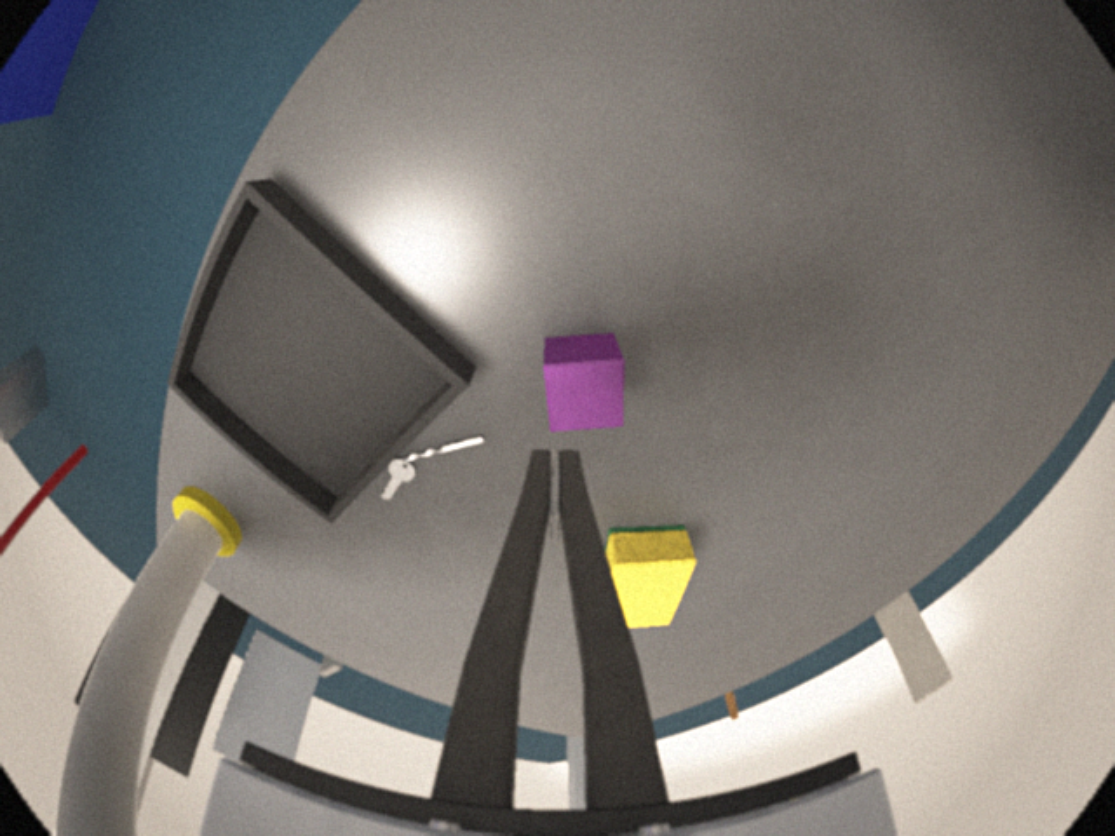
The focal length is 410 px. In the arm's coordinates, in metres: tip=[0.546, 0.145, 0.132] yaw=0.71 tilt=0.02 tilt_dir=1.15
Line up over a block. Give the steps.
Block: pixel (584, 382)
Spot straight below the gripper: (553, 382)
Offset right in the picture ≈ 0.015 m
Offset up in the picture ≈ 0.000 m
Picture right, in the arm's axes = (cos(yaw), sin(yaw)) = (cos(0.71), sin(0.71)) = (0.758, 0.652)
Picture up, in the arm's axes = (-sin(yaw), cos(yaw)) = (-0.652, 0.758)
Move = offset right × picture right + offset up × picture up = 0.015 × (0.758, 0.652) + 0.000 × (-0.652, 0.758) = (0.011, 0.010) m
New position = tip + move = (0.546, 0.145) + (0.011, 0.010) = (0.557, 0.155) m
Distance to move = √(0.011² + 0.010²) = 0.015 m
Lined up before the move (within 0.02 m)? 0.015 < 0.02, so yes
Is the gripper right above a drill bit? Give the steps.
Drill bit: pixel (446, 446)
Spot straight below the gripper: (553, 382)
Offset right in the picture ≈ -0.071 m
Offset up in the picture ≈ -0.066 m
Picture right, in the arm's axes = (cos(yaw), sin(yaw)) = (cos(0.71), sin(0.71)) = (0.758, 0.652)
Picture up, in the arm's axes = (-sin(yaw), cos(yaw)) = (-0.652, 0.758)
Move = offset right × picture right + offset up × picture up = -0.071 × (0.758, 0.652) + (-0.066) × (-0.652, 0.758) = (-0.011, -0.096) m
New position = tip + move = (0.546, 0.145) + (-0.011, -0.096) = (0.535, 0.049) m
Distance to move = √((-0.011)² + (-0.096)²) = 0.097 m
Lined up (within 0.02 m)? 0.097 ≥ 0.02, so no
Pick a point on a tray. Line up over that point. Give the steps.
Tray: pixel (307, 354)
Spot straight below the gripper: (553, 382)
Offset right in the picture ≈ -0.160 m
Offset up in the picture ≈ 0.004 m
Picture right, in the arm's axes = (cos(yaw), sin(yaw)) = (cos(0.71), sin(0.71)) = (0.758, 0.652)
Picture up, in the arm's axes = (-sin(yaw), cos(yaw)) = (-0.652, 0.758)
Move = offset right × picture right + offset up × picture up = -0.160 × (0.758, 0.652) + 0.004 × (-0.652, 0.758) = (-0.124, -0.101) m
New position = tip + move = (0.546, 0.145) + (-0.124, -0.101) = (0.422, 0.044) m
Distance to move = √((-0.124)² + (-0.101)²) = 0.160 m
Lined up before the move (within 0.02 m)? 0.160 ≥ 0.02, so no
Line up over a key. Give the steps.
Key: pixel (398, 474)
Spot straight below the gripper: (553, 382)
Offset right in the picture ≈ -0.113 m
Offset up in the picture ≈ -0.093 m
Picture right, in the arm's axes = (cos(yaw), sin(yaw)) = (cos(0.71), sin(0.71)) = (0.758, 0.652)
Picture up, in the arm's axes = (-sin(yaw), cos(yaw)) = (-0.652, 0.758)
Move = offset right × picture right + offset up × picture up = -0.113 × (0.758, 0.652) + (-0.093) × (-0.652, 0.758) = (-0.025, -0.144) m
New position = tip + move = (0.546, 0.145) + (-0.025, -0.144) = (0.521, 0.001) m
Distance to move = √((-0.025)² + (-0.144)²) = 0.146 m
Lined up before the move (within 0.02 m)? 0.146 ≥ 0.02, so no
